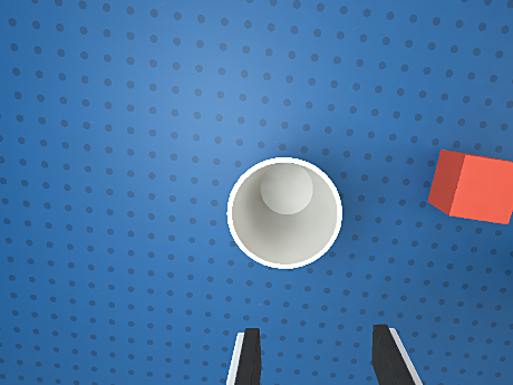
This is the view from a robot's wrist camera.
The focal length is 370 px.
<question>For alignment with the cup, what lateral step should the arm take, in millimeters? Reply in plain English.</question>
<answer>Something like 15 mm to the left.</answer>
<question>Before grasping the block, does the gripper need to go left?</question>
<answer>No</answer>
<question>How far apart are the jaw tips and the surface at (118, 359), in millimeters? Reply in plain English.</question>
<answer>Close to 305 mm.</answer>
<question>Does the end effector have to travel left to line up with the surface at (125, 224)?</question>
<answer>Yes</answer>
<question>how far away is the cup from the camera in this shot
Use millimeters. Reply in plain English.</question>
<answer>I'd say 334 mm.</answer>
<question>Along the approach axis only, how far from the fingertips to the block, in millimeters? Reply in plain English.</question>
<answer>It's 138 mm.</answer>
